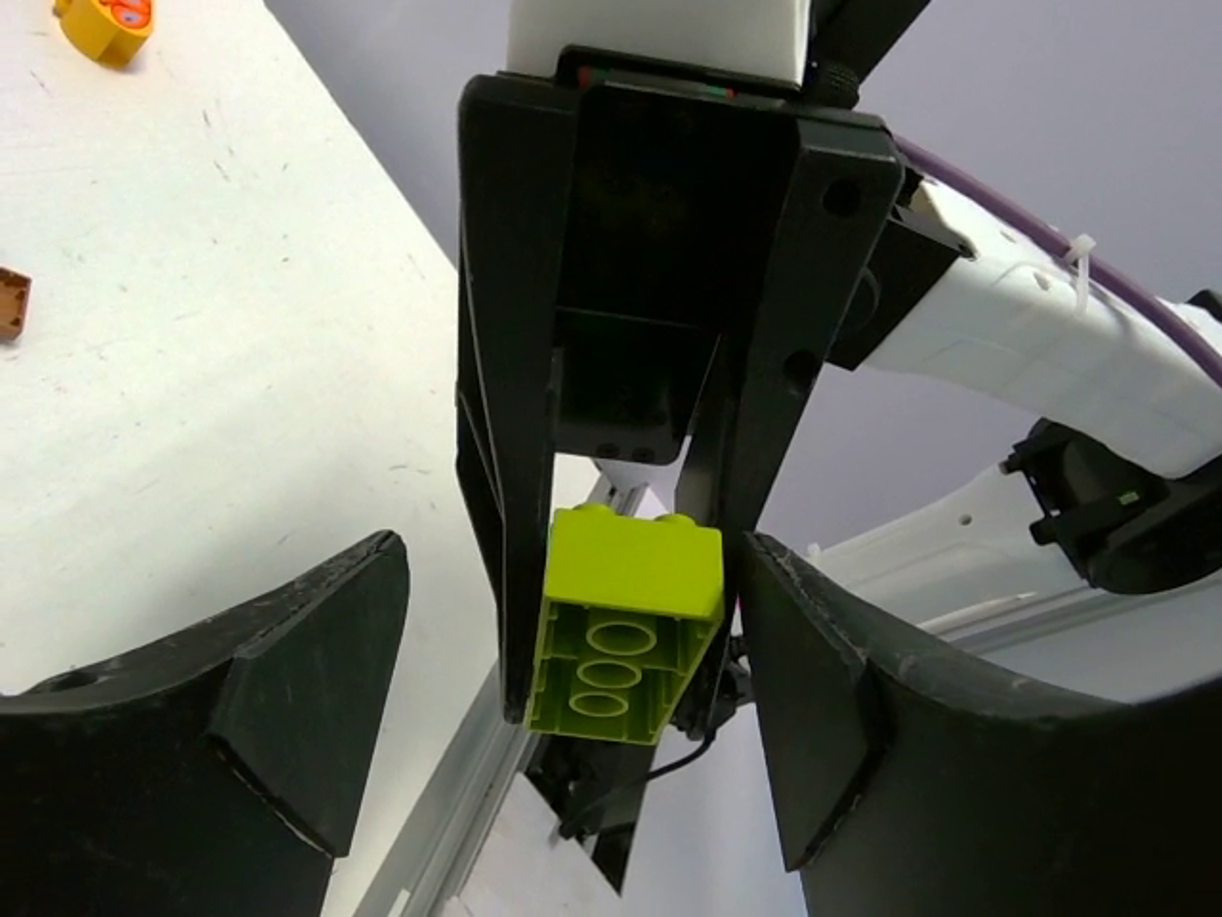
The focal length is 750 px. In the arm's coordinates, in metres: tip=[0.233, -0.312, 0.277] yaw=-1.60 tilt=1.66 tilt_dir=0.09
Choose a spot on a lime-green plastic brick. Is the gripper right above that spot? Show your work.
Lime-green plastic brick: pixel (634, 587)
Going straight down, the gripper lands at: (549, 560)
Offset right in the picture ≈ -0.001 m
Offset up in the picture ≈ -0.017 m
Picture right, in the arm's axes = (cos(yaw), sin(yaw)) = (cos(-1.60), sin(-1.60)) = (-0.029, -1.000)
Picture up, in the arm's axes = (-sin(yaw), cos(yaw)) = (1.000, -0.029)
Move = offset right * picture right + offset up * picture up = -0.001 * (-0.029, -1.000) + (-0.017) * (1.000, -0.029) = (-0.017, 0.001) m
Target = tip + move = (0.233, -0.312) + (-0.017, 0.001) = (0.216, -0.311) m
Length of the move = sqrt((-0.017)^2 + 0.001^2) = 0.017 m
Lined up (within 0.02 m)? 0.017 < 0.02, so yes
